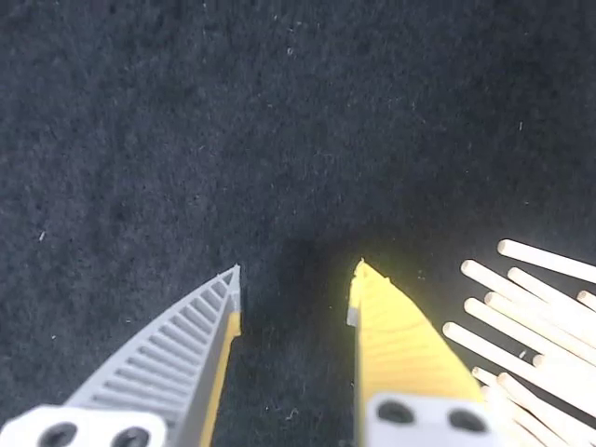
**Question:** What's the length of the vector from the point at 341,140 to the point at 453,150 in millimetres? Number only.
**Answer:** 37

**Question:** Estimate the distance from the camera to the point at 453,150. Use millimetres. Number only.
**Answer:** 141

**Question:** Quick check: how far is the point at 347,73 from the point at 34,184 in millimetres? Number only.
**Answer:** 107

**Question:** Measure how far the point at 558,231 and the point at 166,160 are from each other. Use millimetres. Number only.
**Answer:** 134

